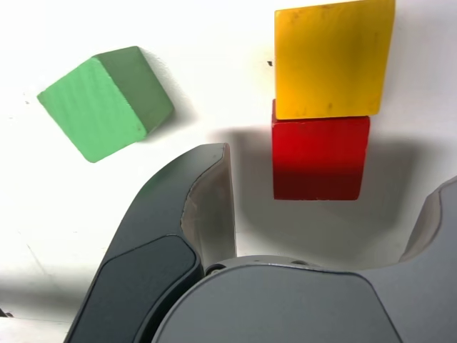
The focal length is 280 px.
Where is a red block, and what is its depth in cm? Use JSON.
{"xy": [318, 153], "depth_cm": 12.2}
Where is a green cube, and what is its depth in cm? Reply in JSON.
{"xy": [110, 101], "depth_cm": 12.3}
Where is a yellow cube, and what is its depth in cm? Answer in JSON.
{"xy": [332, 46], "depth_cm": 9.9}
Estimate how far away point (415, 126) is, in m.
0.147
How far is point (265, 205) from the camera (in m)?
0.187
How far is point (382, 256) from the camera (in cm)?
19.3
